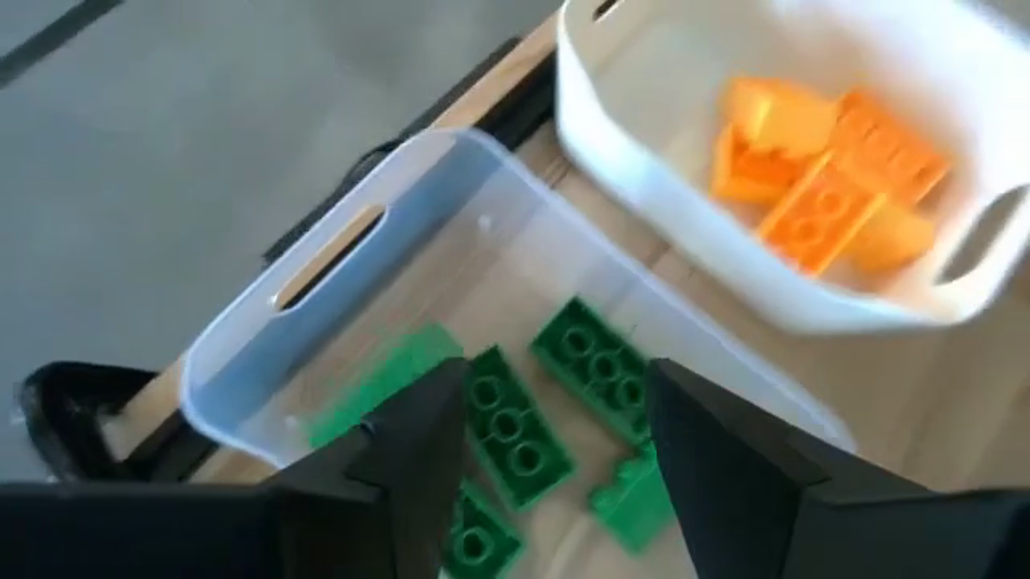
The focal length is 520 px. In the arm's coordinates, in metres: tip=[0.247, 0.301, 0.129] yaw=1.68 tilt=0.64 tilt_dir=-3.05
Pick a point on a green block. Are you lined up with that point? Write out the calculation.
Green block: at (520, 451)
Going straight down, the gripper lands at: (539, 418)
Gap right in the image: about -0.007 m
Gap up in the image: about -0.013 m
Image right, in the arm's axes = (cos(yaw), sin(yaw)) = (cos(1.68), sin(1.68)) = (-0.109, 0.994)
Image up, in the arm's axes = (-sin(yaw), cos(yaw)) = (-0.994, -0.109)
Move = gap right * image right + gap up * image up = -0.007 * (-0.109, 0.994) + (-0.013) * (-0.994, -0.109) = (0.014, -0.006) m
Goal = tip + move = (0.247, 0.301) + (0.014, -0.006) = (0.261, 0.295) m
Distance to move = sqrt(0.014^2 + (-0.006)^2) = 0.015 m
Lined up (within 0.02 m)? 0.015 < 0.02, so yes
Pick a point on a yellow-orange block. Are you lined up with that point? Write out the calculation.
Yellow-orange block: at (781, 114)
Going straight down, the gripper lands at: (539, 418)
Gap right in the image: about 0.107 m
Gap up in the image: about 0.129 m
Image right, in the arm's axes = (cos(yaw), sin(yaw)) = (cos(1.68), sin(1.68)) = (-0.109, 0.994)
Image up, in the arm's axes = (-sin(yaw), cos(yaw)) = (-0.994, -0.109)
Move = gap right * image right + gap up * image up = 0.107 * (-0.109, 0.994) + 0.129 * (-0.994, -0.109) = (-0.140, 0.092) m
Goal = tip + move = (0.247, 0.301) + (-0.140, 0.092) = (0.107, 0.393) m
Distance to move = sqrt((-0.140)^2 + 0.092^2) = 0.168 m
Lined up (within 0.02 m)? 0.168 >= 0.02, so no
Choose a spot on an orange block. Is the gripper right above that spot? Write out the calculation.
Orange block: at (816, 217)
Going straight down, the gripper lands at: (539, 418)
Gap right in the image: about 0.127 m
Gap up in the image: about 0.089 m
Image right, in the arm's axes = (cos(yaw), sin(yaw)) = (cos(1.68), sin(1.68)) = (-0.109, 0.994)
Image up, in the arm's axes = (-sin(yaw), cos(yaw)) = (-0.994, -0.109)
Move = gap right * image right + gap up * image up = 0.127 * (-0.109, 0.994) + 0.089 * (-0.994, -0.109) = (-0.102, 0.117) m
Goal = tip + move = (0.247, 0.301) + (-0.102, 0.117) = (0.145, 0.418) m
Distance to move = sqrt((-0.102)^2 + 0.117^2) = 0.155 m
Lined up (within 0.02 m)? 0.155 >= 0.02, so no
